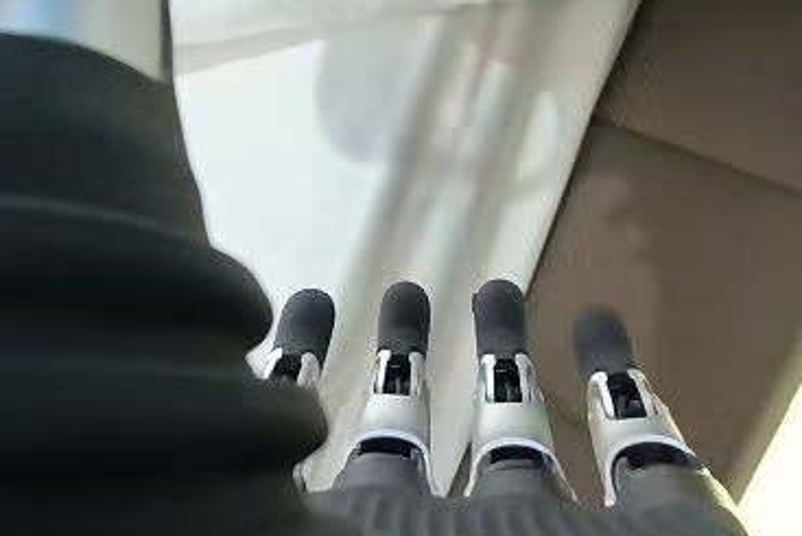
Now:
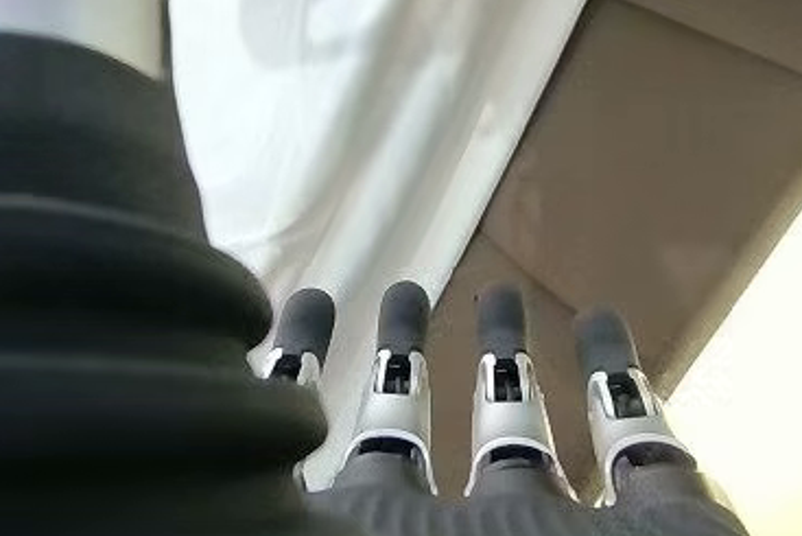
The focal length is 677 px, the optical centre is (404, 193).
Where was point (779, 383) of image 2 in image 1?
out of view
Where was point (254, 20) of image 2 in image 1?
[265, 171]
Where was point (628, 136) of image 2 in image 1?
[645, 255]
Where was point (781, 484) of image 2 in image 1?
out of view
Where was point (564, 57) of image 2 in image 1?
[571, 178]
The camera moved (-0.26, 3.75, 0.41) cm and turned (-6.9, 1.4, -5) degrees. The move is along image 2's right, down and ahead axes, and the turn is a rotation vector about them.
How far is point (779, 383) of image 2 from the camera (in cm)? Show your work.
In image 1: out of view, so can't triangulate
Estimated depth: about 55.1 cm
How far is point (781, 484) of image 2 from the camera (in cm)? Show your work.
In image 1: out of view, so can't triangulate
Estimated depth: about 54.0 cm
